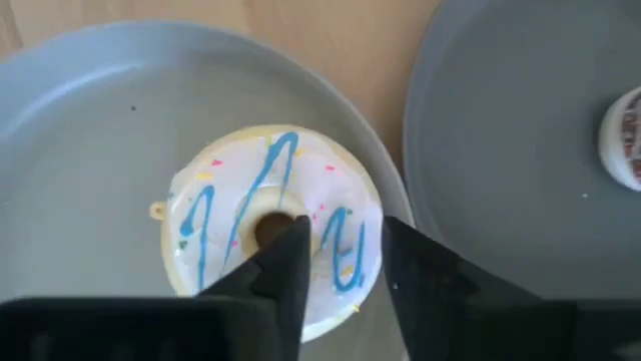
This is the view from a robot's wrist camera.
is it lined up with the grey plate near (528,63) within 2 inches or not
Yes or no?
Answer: No.
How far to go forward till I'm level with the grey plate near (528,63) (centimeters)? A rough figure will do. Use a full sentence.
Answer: Projected onto the approach axis, the distance from the fingertips to the grey plate near (528,63) comes to 6 centimeters.
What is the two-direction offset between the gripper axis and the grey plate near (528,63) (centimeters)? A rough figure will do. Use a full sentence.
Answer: Aligning the claw with the grey plate near (528,63) in the gripper's own frame takes 8 centimeters right and 5 centimeters up.
